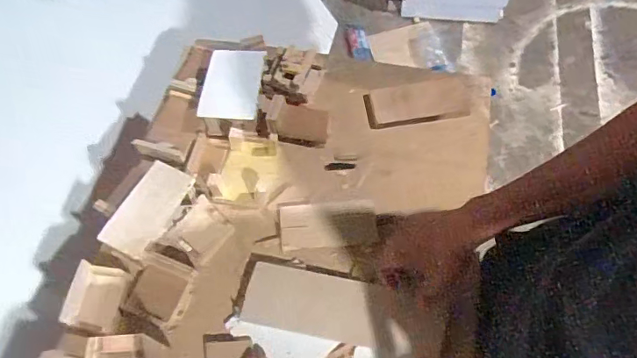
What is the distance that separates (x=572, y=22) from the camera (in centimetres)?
179.1

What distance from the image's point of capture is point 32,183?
1.687 meters

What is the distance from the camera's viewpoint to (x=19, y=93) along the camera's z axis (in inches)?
60.78

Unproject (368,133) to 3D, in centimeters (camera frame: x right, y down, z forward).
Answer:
(7.8, -7.1, 77.3)

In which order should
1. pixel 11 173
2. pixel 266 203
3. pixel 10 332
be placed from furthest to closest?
pixel 11 173, pixel 10 332, pixel 266 203

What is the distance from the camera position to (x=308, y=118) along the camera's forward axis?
2.531 feet

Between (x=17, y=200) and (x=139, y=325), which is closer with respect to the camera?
(x=139, y=325)

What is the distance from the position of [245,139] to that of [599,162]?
18.81 inches

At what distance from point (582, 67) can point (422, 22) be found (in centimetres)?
58.2

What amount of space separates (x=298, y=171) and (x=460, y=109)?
280 mm

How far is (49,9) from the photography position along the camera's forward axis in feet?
4.673

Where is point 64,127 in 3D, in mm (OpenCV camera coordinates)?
(-866, -175, 1665)

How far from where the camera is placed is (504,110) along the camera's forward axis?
5.332 ft

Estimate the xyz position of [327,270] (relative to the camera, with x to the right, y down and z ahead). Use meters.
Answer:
(0.013, 0.125, 0.667)

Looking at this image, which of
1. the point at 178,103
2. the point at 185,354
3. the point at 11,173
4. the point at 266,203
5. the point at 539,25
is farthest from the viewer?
the point at 539,25

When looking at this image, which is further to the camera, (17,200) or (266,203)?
(17,200)

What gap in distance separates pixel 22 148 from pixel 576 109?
6.132 feet

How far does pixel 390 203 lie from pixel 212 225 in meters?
0.257

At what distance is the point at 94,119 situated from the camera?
1.705 metres

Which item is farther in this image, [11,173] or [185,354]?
[11,173]

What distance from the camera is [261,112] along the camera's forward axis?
0.785 m

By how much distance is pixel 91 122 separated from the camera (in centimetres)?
170.6

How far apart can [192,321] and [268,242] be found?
14.5 cm
